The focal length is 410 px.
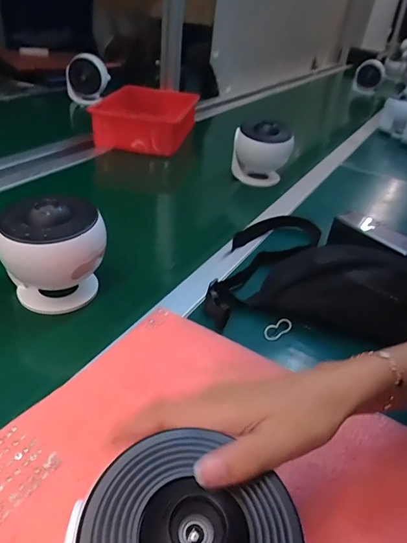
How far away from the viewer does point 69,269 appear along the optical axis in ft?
1.45

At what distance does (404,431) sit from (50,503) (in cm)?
30.1

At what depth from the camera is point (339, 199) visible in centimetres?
82.1

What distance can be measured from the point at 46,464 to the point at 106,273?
3.040ft

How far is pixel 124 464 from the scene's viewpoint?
0.21m

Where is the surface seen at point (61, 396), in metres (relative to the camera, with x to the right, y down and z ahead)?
(-0.127, 0.112, 0.367)

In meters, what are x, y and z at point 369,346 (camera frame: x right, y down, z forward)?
(0.196, 0.089, 0.488)

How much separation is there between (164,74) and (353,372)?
1.13m

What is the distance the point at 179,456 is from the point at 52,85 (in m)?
1.51

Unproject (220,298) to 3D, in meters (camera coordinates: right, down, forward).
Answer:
(0.020, 0.032, 0.488)

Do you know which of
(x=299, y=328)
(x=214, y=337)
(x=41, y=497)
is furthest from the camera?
(x=299, y=328)

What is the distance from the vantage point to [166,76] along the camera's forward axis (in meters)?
1.17

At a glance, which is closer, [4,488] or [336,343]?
[4,488]

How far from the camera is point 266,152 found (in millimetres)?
800

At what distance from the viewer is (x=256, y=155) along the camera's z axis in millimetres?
816

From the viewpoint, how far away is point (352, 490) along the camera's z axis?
0.33 meters

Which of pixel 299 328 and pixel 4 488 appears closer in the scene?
pixel 4 488

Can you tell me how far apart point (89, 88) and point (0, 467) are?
1.25 m

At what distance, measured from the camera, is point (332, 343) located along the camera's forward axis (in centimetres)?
48.9

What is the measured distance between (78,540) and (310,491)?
0.20m

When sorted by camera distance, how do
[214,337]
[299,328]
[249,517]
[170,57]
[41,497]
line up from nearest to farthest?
1. [249,517]
2. [41,497]
3. [214,337]
4. [299,328]
5. [170,57]

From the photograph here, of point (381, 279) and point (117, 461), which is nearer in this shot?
point (117, 461)

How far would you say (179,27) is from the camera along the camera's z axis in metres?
1.15
